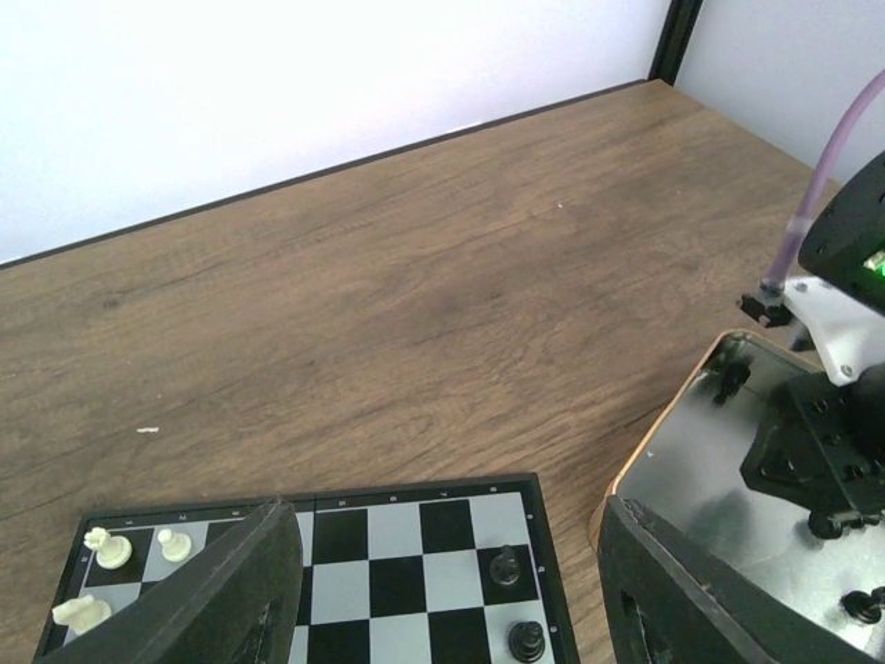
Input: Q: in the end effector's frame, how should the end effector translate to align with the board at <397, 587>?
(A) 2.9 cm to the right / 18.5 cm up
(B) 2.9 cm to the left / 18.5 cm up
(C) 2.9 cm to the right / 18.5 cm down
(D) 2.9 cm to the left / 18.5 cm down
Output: D
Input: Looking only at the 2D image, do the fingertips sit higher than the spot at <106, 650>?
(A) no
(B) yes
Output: B
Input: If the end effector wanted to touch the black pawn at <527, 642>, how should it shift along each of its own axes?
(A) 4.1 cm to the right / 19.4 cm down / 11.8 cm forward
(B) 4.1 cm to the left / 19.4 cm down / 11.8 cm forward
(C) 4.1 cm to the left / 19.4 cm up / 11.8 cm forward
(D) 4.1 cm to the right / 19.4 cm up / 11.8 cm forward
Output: A
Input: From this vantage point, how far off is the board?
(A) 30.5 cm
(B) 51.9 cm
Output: A
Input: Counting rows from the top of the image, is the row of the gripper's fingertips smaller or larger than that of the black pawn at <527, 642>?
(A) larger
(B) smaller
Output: B
